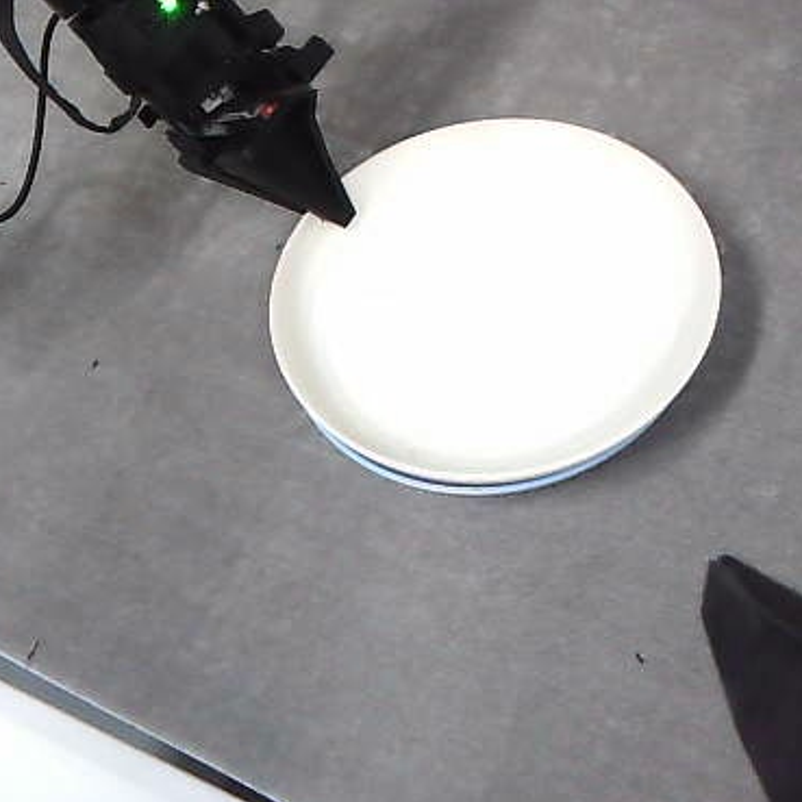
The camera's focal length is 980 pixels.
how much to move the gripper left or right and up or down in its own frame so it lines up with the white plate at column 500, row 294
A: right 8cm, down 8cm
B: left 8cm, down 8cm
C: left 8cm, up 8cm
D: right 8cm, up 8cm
A
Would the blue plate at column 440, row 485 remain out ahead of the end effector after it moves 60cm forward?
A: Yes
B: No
B
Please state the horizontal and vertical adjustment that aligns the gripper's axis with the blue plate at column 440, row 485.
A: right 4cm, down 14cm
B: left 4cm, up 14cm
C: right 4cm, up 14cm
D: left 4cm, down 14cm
A
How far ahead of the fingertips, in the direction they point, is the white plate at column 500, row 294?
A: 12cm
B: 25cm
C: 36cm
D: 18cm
C
